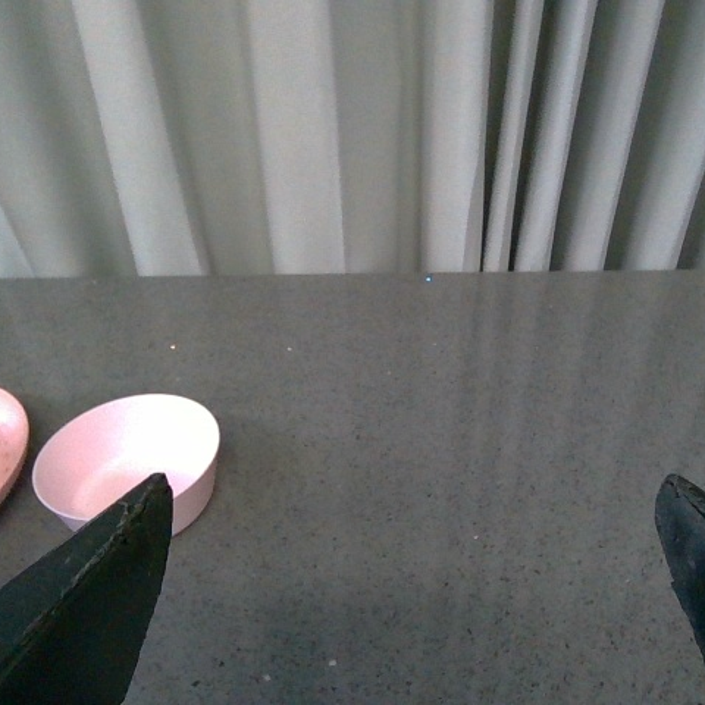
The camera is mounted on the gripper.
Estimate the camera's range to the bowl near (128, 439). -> ~441mm
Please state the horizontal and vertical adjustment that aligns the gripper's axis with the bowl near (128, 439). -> left by 189mm, then down by 204mm
